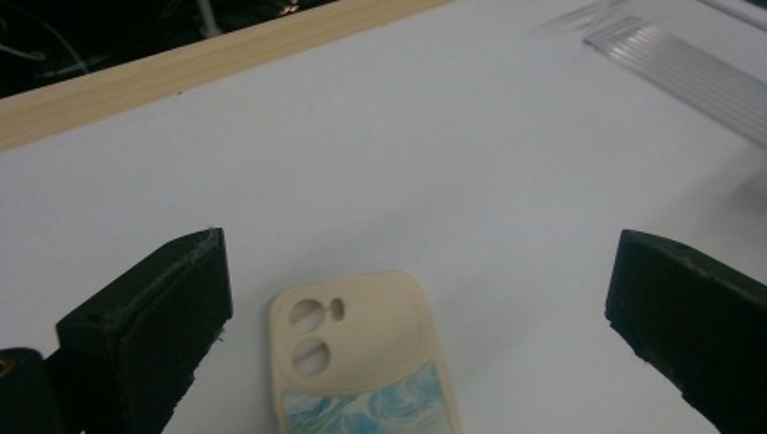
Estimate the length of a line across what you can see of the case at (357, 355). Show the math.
True size ~ 8.3 cm
Edge pixels: (270, 361), (439, 351)
Size in pixels = sqrt((439 - 270)**2 + (361 - 351)**2) = 169 px
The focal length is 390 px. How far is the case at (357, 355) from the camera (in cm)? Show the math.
Distance = focal length * true size / size in pixels = 390 * 8.3 / 169 = 19.2 cm
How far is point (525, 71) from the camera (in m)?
0.36
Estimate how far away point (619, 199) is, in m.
0.28
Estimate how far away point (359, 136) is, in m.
0.29
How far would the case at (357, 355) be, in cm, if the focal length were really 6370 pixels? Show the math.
Distance = focal length * true size / size in pixels = 6370 * 8.3 / 169 = 312.8 cm
